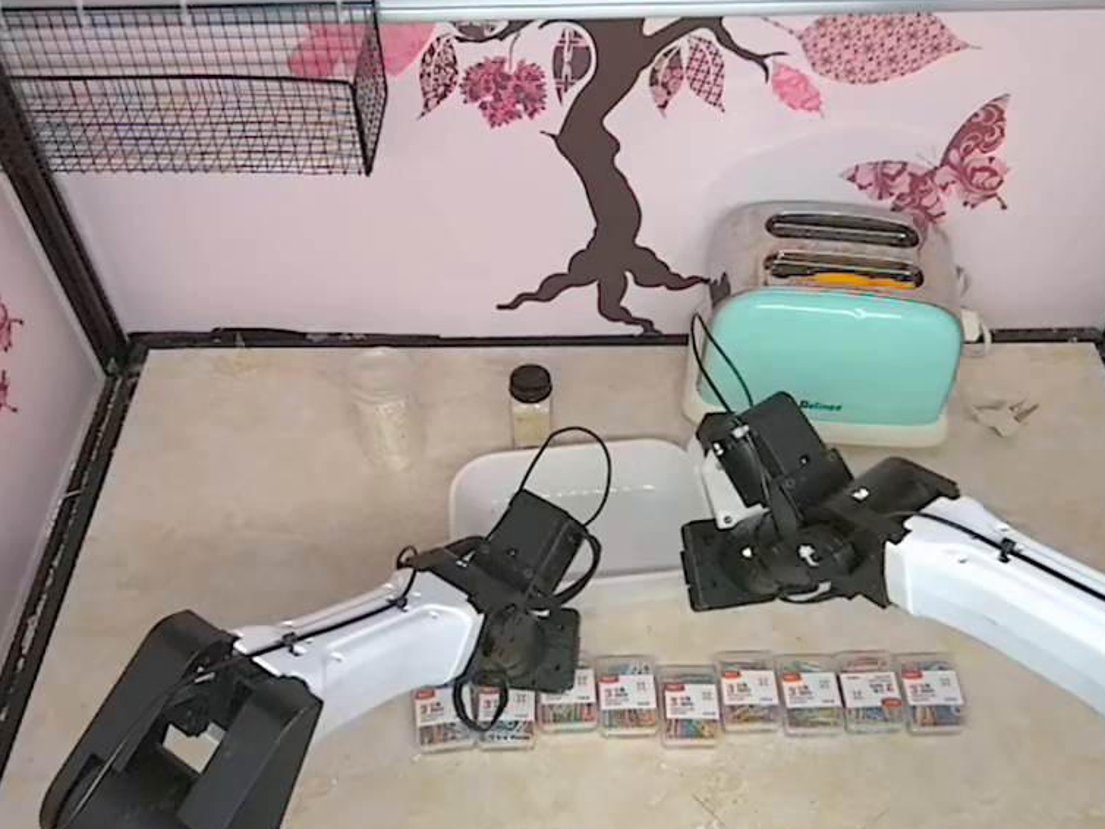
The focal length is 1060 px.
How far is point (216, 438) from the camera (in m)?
1.16
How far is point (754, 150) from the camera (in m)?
1.10
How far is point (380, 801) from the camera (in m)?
0.91
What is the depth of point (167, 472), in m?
1.13
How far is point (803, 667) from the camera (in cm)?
95.1
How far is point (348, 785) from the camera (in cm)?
90.5
